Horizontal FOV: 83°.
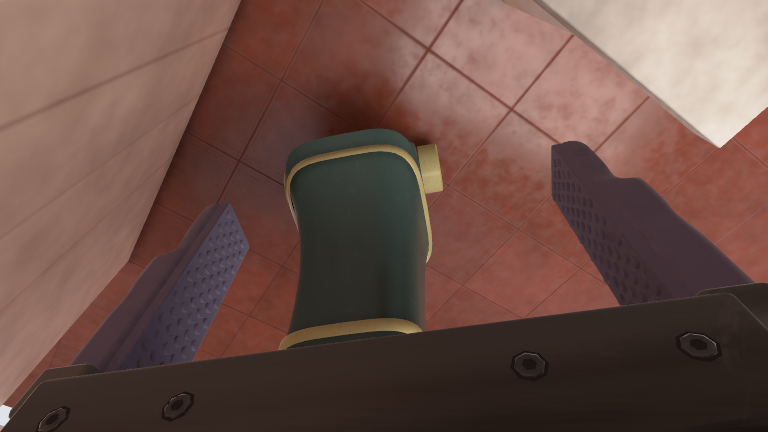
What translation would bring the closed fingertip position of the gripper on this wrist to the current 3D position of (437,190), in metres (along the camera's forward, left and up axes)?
(1.121, -0.156, 0.069)

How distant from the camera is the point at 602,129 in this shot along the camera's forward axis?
4.232 ft

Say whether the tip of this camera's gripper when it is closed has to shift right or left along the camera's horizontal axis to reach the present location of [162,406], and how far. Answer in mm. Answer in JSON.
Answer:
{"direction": "left", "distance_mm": 34}

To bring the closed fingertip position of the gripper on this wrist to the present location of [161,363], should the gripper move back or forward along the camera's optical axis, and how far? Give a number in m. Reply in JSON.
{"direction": "back", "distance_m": 0.047}

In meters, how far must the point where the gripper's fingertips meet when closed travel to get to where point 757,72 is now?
0.370

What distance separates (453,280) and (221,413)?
157.9 centimetres

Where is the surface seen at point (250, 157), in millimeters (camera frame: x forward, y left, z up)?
(1363, 420, 184)

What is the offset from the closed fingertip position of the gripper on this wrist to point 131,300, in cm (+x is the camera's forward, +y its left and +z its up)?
(-4.0, 6.7, -2.8)

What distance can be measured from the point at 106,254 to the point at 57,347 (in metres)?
0.950

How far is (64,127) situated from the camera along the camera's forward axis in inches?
24.64

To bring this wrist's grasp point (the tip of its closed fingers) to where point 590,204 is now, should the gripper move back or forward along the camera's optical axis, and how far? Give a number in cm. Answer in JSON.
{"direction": "back", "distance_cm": 4.1}

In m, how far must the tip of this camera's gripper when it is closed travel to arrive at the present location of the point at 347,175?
0.902

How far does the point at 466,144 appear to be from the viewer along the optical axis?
1.324 m

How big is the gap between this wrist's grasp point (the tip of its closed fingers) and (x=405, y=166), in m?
0.907

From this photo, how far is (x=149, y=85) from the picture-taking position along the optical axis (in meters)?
0.849

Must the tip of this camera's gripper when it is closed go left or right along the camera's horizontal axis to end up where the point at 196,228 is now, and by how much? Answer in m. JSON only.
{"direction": "left", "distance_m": 0.062}

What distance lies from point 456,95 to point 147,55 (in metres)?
0.794

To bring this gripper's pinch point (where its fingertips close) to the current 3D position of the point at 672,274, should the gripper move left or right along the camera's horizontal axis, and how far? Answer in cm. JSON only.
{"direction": "right", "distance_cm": 5.4}

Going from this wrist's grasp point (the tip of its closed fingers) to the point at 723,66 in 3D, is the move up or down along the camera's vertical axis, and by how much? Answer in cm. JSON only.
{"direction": "up", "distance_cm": 11.3}

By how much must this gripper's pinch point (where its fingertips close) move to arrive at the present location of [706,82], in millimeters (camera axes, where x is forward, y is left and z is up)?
(198, -260, 102)
